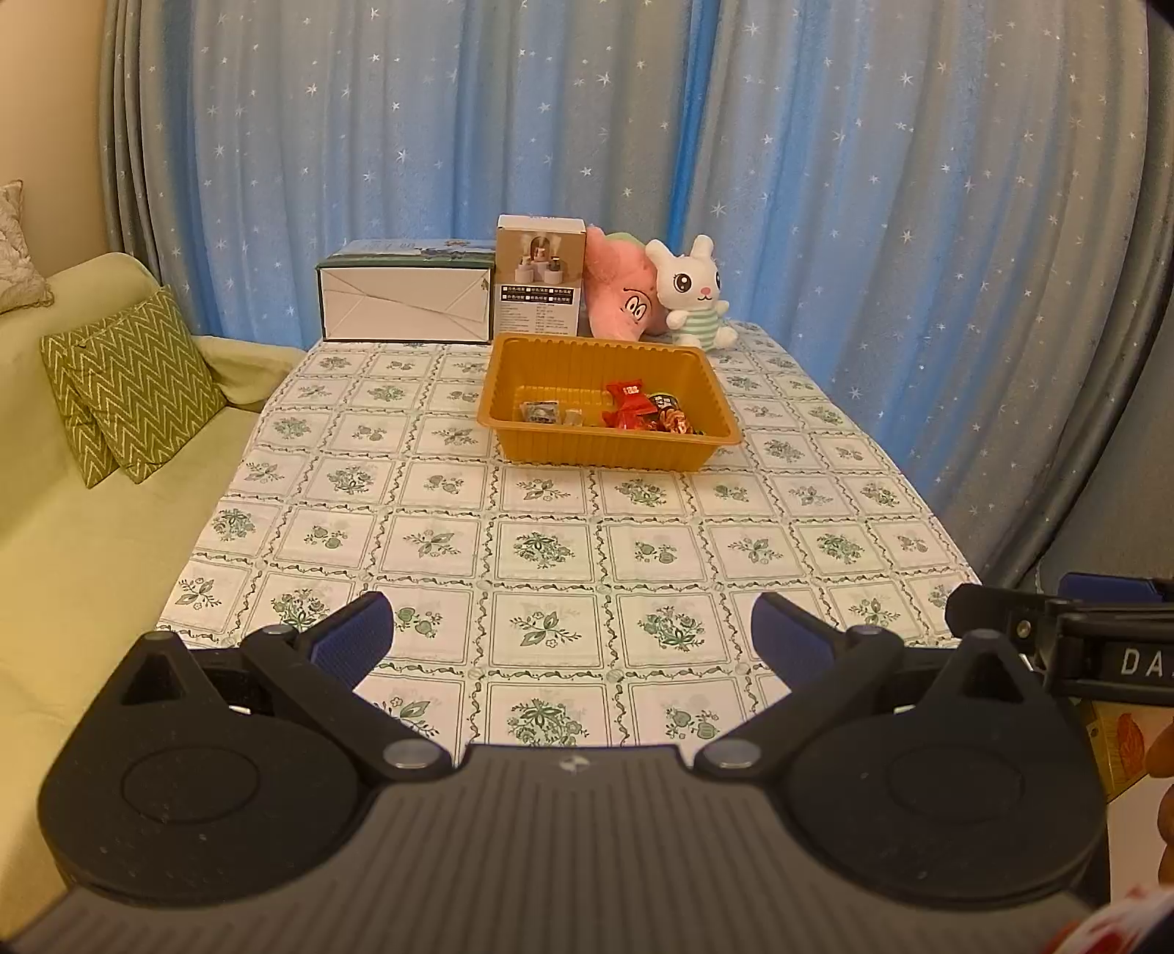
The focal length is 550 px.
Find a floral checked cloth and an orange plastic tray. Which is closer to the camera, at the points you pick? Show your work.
Floral checked cloth: at (558, 544), depth ~ 49.9 cm
Orange plastic tray: at (514, 434), depth ~ 55.9 cm
Depths: 49.9 < 55.9
Closer: floral checked cloth
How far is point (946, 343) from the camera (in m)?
1.019
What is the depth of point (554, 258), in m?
0.786
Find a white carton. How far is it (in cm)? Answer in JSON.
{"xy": [404, 305], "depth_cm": 78.6}
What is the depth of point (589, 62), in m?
0.842
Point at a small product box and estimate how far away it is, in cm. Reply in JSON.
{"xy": [540, 276], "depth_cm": 80.1}
